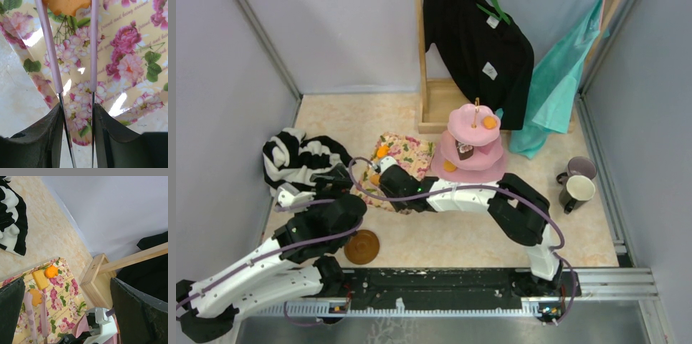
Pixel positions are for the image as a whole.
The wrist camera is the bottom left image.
(1) how far is the yellow pastry at pixel (40, 279) off the gripper centerline, left or right?
[A] right: 7.4 cm
[B] left: 7.4 cm
Solution: B
(2) Estimate depth: the yellow pastry at pixel (40, 279).
[A] 22.3 cm
[B] 43.3 cm
Solution: B
